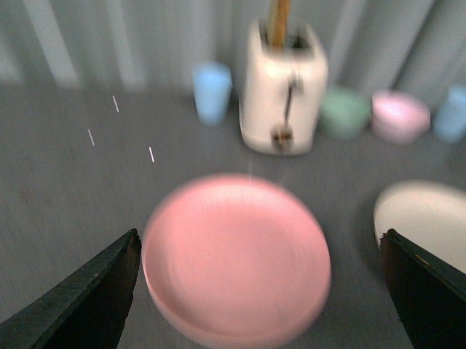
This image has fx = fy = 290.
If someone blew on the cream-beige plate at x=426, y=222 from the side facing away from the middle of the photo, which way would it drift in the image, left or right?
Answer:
Left
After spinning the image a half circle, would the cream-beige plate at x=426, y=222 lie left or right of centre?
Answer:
Left
